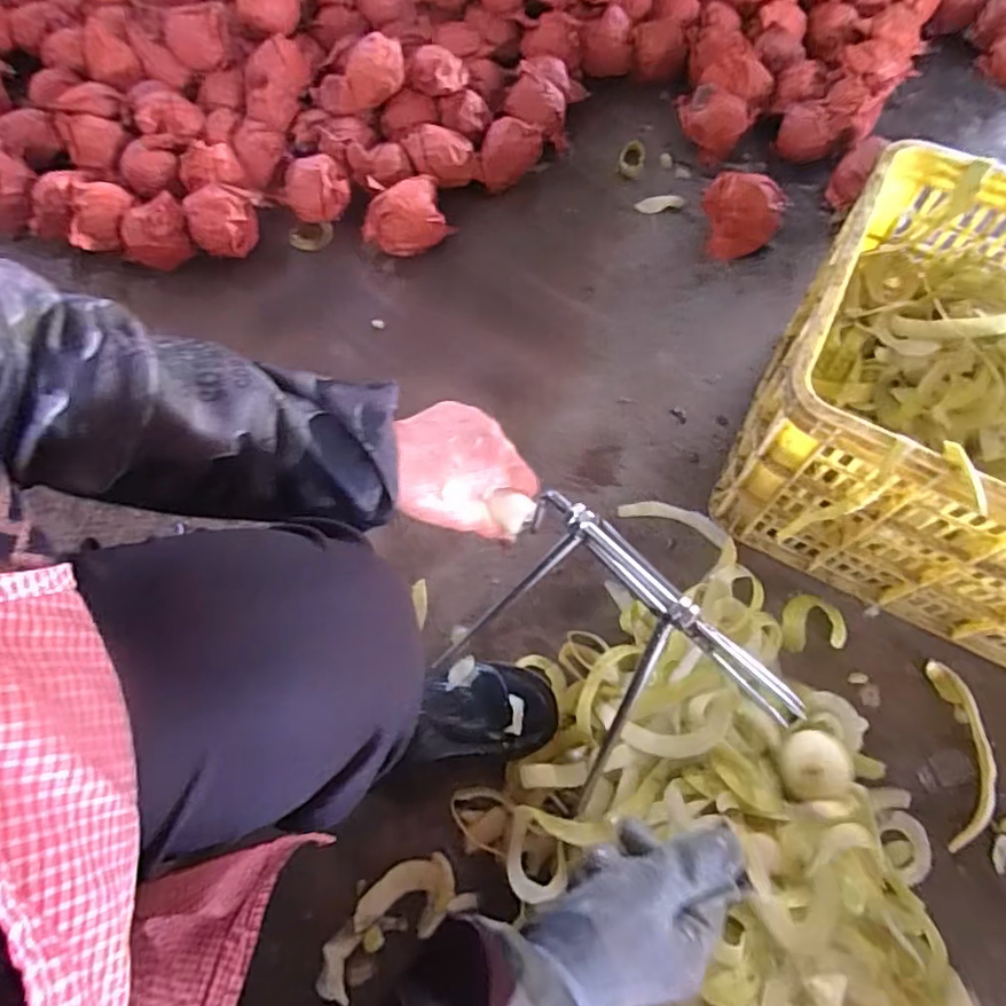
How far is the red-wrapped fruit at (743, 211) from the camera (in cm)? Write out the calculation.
Opposite edges: (730, 170), (730, 262)
Actual size: about 13.2 cm
Size in pixels = 262 - 170 = 92 px
Focal length: about 650 px
Distance from the camera = focal length * actual size / size in pixels = 650 * 13.2 / 92 = 93.3 cm
